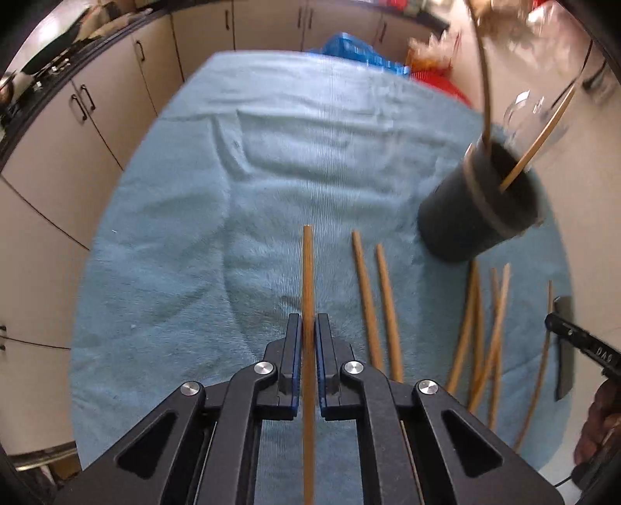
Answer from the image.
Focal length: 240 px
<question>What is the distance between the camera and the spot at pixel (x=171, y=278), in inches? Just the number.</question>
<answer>6.3</answer>
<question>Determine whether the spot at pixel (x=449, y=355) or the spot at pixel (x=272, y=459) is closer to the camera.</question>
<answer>spot at pixel (x=272, y=459)</answer>
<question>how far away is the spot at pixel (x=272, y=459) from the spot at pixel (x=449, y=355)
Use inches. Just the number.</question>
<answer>6.5</answer>
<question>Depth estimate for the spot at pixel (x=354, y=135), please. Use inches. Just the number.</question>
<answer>9.4</answer>
